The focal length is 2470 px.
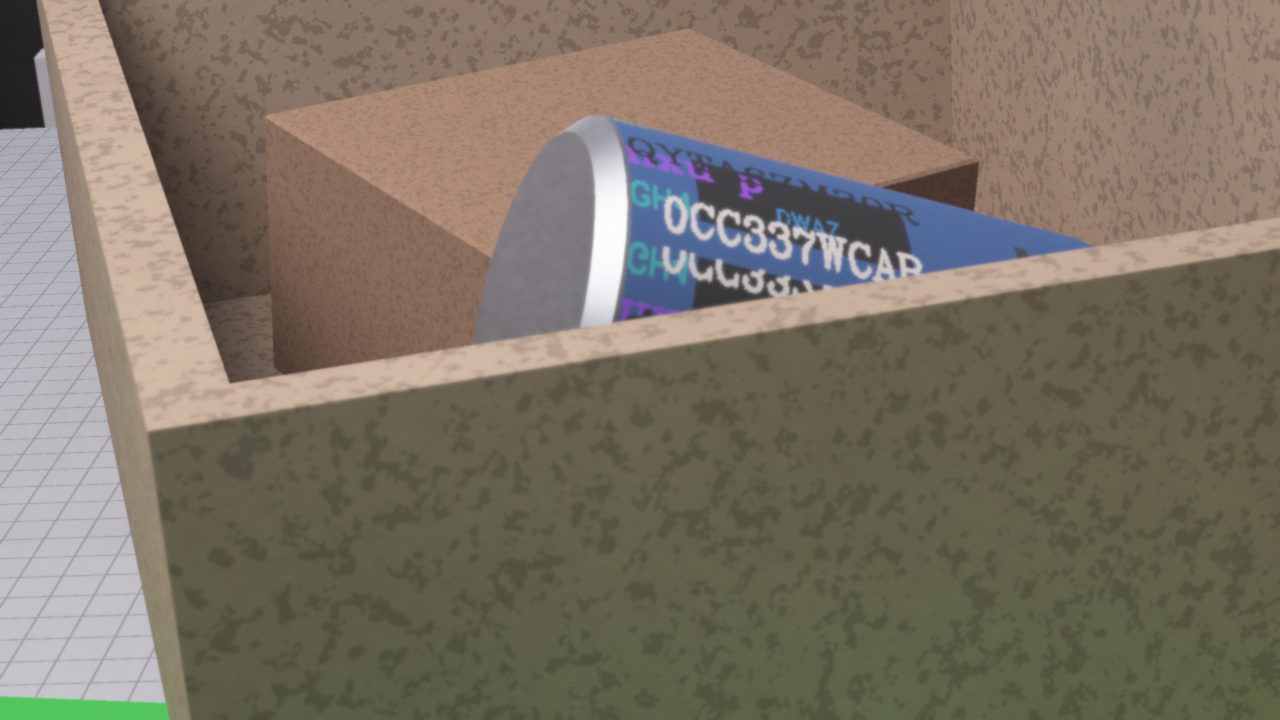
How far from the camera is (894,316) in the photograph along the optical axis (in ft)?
1.299

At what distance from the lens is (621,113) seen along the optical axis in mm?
590

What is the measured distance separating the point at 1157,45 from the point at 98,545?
30.7cm

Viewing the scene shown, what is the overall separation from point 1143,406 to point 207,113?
40.5 centimetres

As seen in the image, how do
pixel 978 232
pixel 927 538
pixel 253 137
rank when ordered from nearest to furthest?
pixel 927 538, pixel 978 232, pixel 253 137

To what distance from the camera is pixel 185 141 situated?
0.748 metres

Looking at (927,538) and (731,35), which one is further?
(731,35)

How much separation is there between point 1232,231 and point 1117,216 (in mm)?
286

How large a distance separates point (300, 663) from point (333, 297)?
0.198 metres

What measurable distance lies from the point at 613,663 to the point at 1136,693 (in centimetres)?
9.7

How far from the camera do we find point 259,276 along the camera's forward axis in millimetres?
769

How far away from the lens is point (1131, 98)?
0.683 m

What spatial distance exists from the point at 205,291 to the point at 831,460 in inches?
15.84

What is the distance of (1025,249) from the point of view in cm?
46.1

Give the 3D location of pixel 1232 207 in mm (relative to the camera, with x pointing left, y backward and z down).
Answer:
(-153, -635, -39)

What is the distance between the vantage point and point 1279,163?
60.8 cm

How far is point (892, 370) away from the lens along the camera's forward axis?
1.309 feet

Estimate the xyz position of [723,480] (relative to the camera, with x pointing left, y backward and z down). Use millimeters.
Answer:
(-13, -398, 19)

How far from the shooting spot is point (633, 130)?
443 mm

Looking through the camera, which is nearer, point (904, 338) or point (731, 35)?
point (904, 338)

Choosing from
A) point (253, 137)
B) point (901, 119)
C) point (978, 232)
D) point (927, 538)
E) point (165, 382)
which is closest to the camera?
point (165, 382)

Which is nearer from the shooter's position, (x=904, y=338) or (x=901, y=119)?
(x=904, y=338)

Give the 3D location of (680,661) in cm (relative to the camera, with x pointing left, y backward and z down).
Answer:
(-0.7, -40.7, 5.0)
